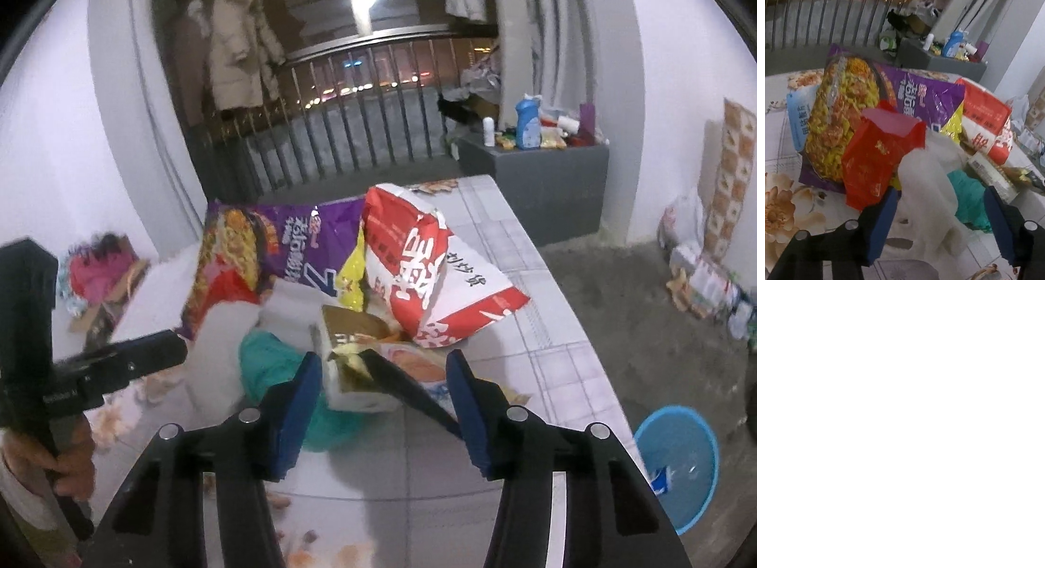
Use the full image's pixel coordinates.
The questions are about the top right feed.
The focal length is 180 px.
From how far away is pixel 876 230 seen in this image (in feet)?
0.251

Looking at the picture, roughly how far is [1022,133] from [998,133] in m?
1.225

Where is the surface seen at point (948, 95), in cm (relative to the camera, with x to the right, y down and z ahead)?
(6.3, -6.7, 26.1)

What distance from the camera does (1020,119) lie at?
1339 millimetres

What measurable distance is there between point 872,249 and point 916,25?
1.650m

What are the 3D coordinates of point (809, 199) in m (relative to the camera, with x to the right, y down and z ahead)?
(-0.107, 0.062, 0.171)

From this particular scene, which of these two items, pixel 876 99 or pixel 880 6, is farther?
pixel 880 6

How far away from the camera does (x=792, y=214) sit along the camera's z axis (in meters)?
0.153

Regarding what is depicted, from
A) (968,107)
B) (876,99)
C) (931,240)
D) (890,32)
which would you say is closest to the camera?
(931,240)

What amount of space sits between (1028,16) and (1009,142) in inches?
50.44

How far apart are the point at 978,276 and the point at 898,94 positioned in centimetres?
24.9

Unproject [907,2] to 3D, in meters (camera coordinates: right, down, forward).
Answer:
(-0.053, -1.664, 1.731)

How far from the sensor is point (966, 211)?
0.157 m

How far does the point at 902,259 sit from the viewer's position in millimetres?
149

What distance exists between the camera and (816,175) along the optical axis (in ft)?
0.547

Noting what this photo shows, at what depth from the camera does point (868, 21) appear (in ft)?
5.914

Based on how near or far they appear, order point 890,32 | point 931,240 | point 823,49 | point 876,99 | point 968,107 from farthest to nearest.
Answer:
point 890,32 → point 823,49 → point 968,107 → point 876,99 → point 931,240

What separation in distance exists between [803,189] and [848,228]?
138 mm

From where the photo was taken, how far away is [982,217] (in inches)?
6.19

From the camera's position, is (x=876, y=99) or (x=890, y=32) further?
(x=890, y=32)

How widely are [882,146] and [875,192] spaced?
44mm

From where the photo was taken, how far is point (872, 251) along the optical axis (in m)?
0.067

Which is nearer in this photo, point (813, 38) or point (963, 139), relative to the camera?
point (963, 139)
